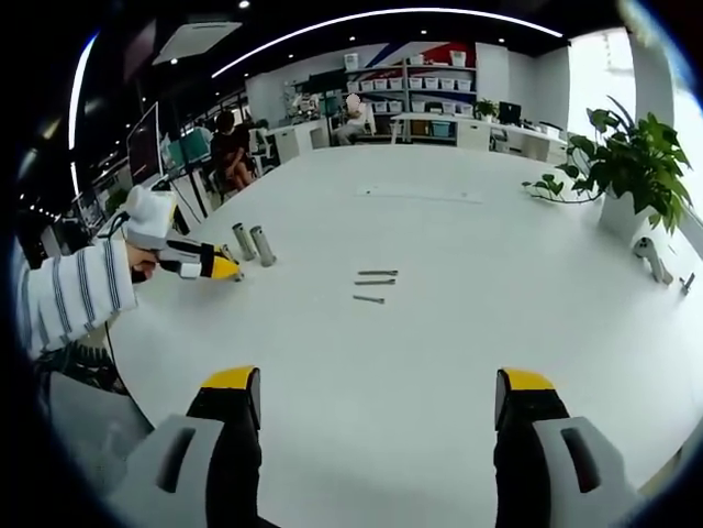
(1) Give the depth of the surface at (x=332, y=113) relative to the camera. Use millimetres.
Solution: 3406 millimetres
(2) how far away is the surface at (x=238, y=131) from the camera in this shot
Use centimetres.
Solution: 182.6 centimetres
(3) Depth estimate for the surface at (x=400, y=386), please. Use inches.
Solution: 7.6 inches
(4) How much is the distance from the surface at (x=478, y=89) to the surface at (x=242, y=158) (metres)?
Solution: 4.638 metres
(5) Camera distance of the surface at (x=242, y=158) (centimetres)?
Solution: 192.5 centimetres
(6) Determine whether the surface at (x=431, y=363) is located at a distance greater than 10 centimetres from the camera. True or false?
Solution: true
